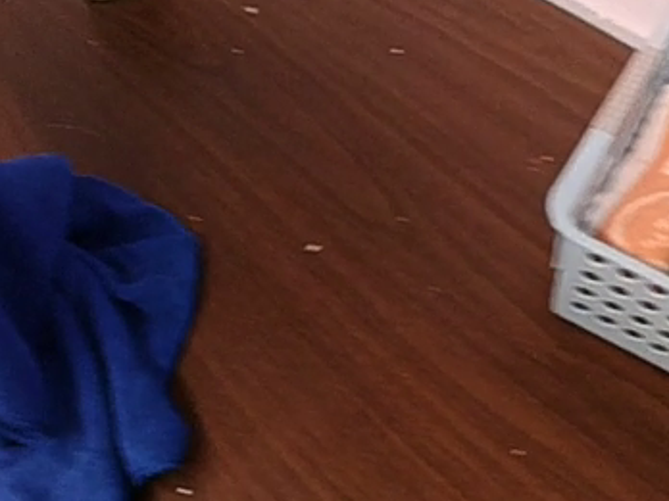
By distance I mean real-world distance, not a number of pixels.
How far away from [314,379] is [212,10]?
34.6 cm

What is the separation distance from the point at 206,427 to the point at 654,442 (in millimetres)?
222

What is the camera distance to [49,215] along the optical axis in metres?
0.326

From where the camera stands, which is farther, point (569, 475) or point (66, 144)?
point (66, 144)

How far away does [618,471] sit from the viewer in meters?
0.273

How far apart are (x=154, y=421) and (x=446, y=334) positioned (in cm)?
15.3

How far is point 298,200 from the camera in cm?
39.1

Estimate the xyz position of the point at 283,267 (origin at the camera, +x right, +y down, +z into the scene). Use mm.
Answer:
(-28, 10, 364)

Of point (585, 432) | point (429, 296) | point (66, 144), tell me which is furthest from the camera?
point (66, 144)

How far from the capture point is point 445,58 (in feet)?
1.474

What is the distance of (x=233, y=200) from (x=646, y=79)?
0.248 metres

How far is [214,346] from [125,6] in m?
0.367

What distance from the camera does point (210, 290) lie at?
363 millimetres

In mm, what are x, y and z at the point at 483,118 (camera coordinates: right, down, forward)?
(96, -87, 411)

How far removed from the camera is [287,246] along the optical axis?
0.372 m

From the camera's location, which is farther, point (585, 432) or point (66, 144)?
point (66, 144)

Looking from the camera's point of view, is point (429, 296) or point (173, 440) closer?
point (173, 440)

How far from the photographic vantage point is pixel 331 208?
1.260 feet

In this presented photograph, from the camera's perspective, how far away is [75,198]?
0.366 meters

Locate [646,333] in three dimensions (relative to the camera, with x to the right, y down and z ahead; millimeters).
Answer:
(145, 38, 279)

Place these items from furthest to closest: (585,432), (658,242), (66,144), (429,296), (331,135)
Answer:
(66,144)
(331,135)
(429,296)
(585,432)
(658,242)

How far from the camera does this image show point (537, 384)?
30.5 centimetres

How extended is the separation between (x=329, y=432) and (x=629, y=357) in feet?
0.513
